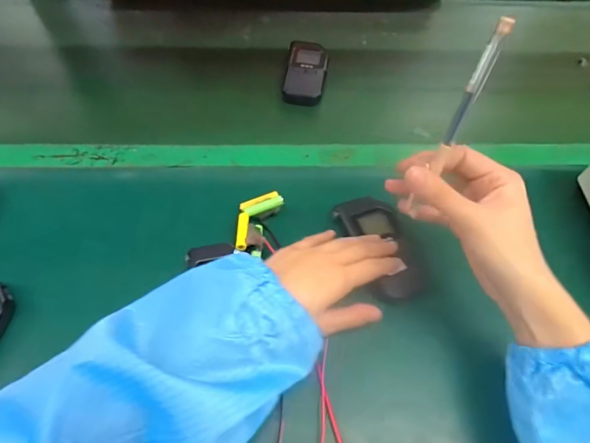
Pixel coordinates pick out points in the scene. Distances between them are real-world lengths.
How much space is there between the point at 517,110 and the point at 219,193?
540 mm

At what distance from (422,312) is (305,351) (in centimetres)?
12.9

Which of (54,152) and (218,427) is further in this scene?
(54,152)

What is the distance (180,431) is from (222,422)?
0.027m

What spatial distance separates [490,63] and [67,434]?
361 millimetres

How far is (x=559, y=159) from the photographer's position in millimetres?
455

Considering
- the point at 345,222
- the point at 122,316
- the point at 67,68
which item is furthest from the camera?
the point at 67,68

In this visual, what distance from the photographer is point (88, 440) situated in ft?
0.817

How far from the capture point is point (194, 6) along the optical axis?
581 mm

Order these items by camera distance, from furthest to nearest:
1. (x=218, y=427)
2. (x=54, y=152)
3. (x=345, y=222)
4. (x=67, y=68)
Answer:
1. (x=67, y=68)
2. (x=54, y=152)
3. (x=345, y=222)
4. (x=218, y=427)

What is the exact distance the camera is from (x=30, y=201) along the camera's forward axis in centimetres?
41.2

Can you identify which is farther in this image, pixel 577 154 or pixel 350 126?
pixel 350 126

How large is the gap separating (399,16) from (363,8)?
0.062 meters

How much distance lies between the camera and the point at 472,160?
0.963 feet

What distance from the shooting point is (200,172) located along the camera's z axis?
448 mm

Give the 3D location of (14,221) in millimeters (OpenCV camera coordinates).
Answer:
(-294, 0, 402)

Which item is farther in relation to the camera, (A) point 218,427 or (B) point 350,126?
(B) point 350,126

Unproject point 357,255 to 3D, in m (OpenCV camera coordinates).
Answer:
(0.055, 0.031, 0.340)

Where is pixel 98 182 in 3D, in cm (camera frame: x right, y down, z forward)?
(-22.2, -4.3, 43.1)

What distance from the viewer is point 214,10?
0.588 m

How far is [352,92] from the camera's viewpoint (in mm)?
598

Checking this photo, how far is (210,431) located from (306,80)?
0.429 meters

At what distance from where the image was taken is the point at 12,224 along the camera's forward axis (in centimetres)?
40.1
